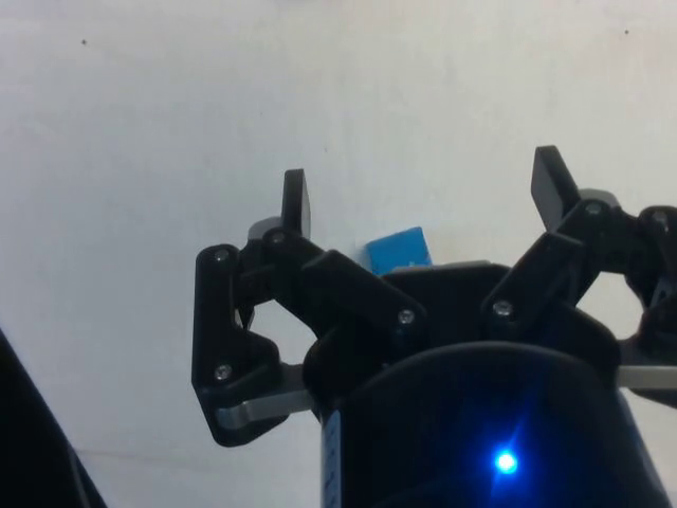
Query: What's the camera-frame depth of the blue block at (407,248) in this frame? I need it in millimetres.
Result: Approximately 552 millimeters.
